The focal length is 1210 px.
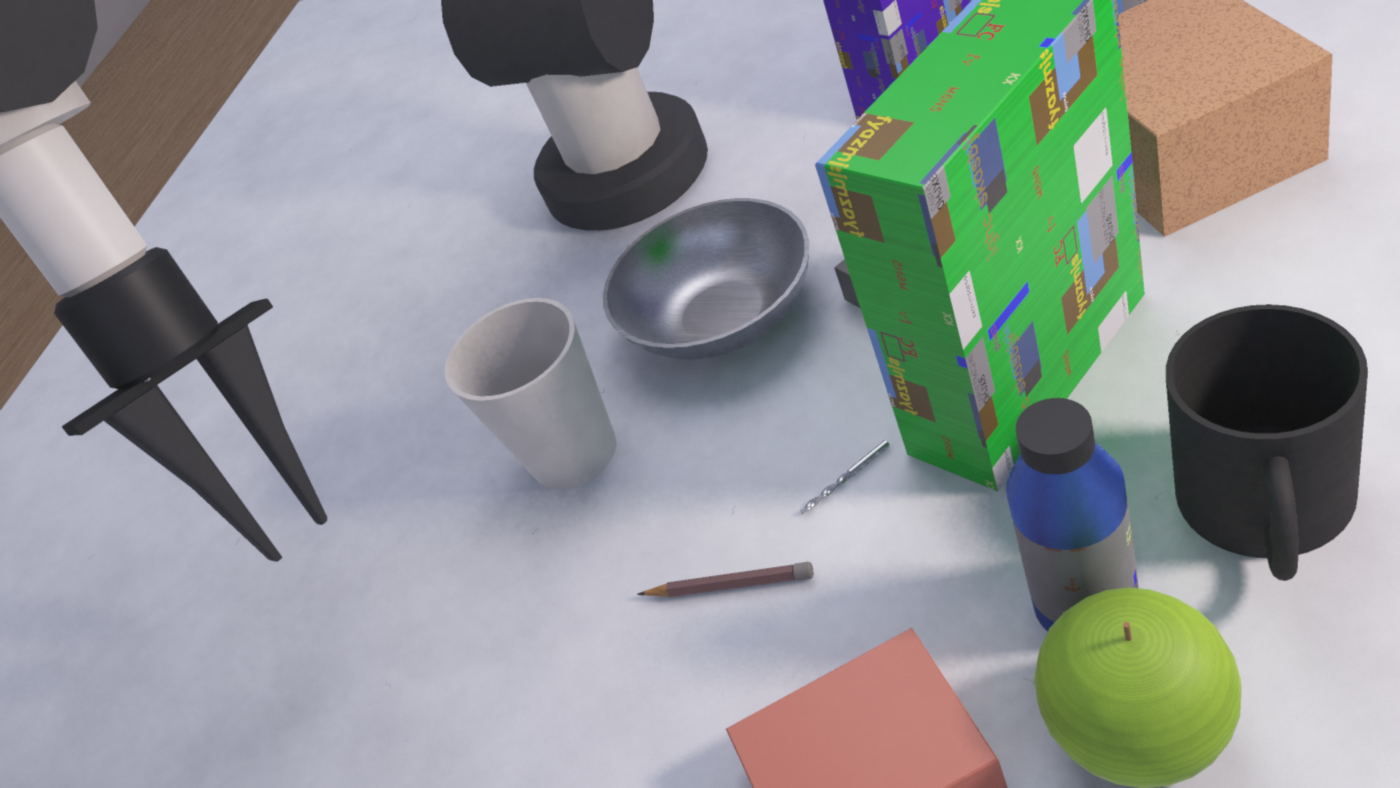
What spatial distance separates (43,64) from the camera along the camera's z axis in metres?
0.532

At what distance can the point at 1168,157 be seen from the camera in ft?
2.234

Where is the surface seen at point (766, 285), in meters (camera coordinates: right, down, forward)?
(0.044, -0.072, 0.802)

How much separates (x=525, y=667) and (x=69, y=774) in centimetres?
29.2

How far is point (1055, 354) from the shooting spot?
63.3 centimetres

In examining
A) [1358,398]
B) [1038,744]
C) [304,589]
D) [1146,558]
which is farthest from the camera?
[304,589]

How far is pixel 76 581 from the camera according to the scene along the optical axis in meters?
0.832

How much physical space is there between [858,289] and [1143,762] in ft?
0.798

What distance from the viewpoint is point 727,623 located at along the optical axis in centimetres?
63.3

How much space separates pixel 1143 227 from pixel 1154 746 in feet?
1.210

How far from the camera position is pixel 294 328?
96.0cm

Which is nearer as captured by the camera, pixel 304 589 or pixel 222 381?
pixel 222 381

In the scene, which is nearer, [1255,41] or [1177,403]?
[1177,403]

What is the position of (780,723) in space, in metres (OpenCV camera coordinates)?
(0.036, 0.148, 0.545)

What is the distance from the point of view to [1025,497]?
504mm

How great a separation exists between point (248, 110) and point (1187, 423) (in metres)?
1.064

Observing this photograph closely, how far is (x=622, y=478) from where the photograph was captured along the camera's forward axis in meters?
0.730
